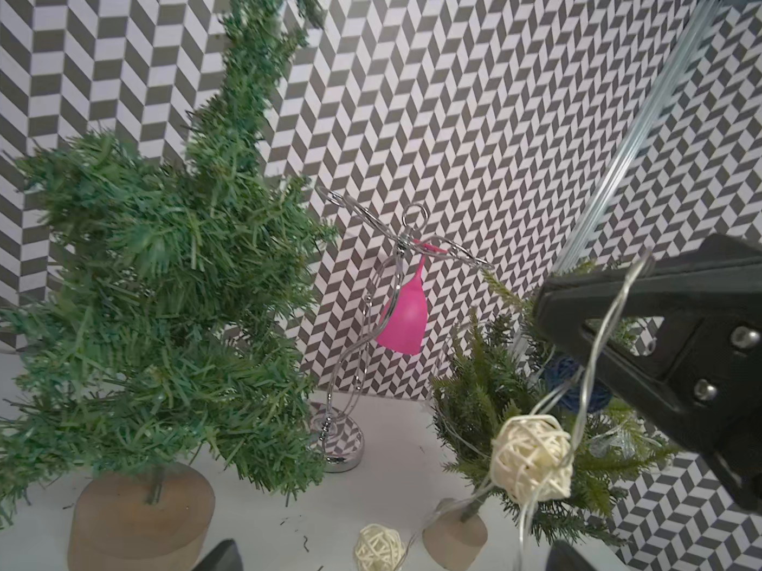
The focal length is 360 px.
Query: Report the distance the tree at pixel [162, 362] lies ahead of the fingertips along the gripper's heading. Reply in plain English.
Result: Measured along the approach axis, the fingertips are short of the tree at pixel [162, 362] by 0.134 m.
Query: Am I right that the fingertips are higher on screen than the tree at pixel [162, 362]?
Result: No.
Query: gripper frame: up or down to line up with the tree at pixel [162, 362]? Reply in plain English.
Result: To aim directly at the tree at pixel [162, 362], the end effector must shift, in its own frame, down.
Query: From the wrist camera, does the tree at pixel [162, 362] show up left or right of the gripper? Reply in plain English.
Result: To reach the tree at pixel [162, 362], the hand has to go left.
